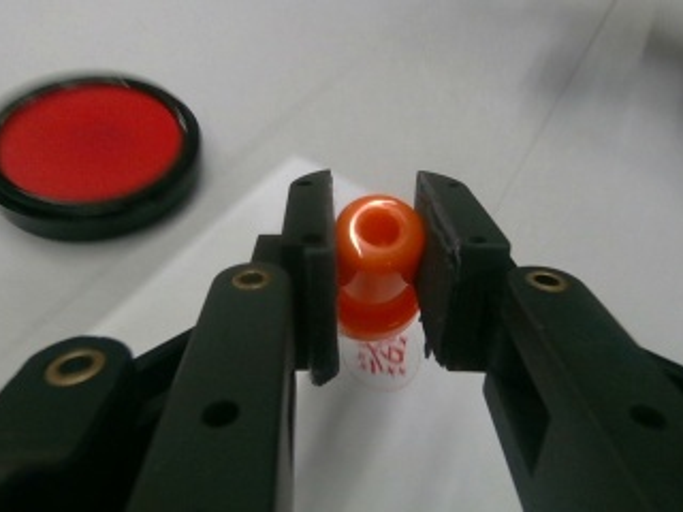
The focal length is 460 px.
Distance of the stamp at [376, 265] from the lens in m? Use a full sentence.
The range from the camera to the stamp at [376, 265] is 0.096 m.

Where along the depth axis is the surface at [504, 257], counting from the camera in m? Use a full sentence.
The surface at [504, 257] has a depth from the camera of 0.079 m.

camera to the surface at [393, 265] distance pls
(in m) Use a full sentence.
The image puts the surface at [393, 265] at a depth of 0.096 m.

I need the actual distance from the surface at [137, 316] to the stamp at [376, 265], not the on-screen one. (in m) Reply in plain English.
Straight-line distance, the surface at [137, 316] to the stamp at [376, 265]: 0.077 m.

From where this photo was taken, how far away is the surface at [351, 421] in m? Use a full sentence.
The distance between the camera and the surface at [351, 421] comes out to 0.126 m.

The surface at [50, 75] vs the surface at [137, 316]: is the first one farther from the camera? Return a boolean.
true

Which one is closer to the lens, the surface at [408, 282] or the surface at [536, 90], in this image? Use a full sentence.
Between the surface at [408, 282] and the surface at [536, 90], the one more in the foreground is the surface at [408, 282].

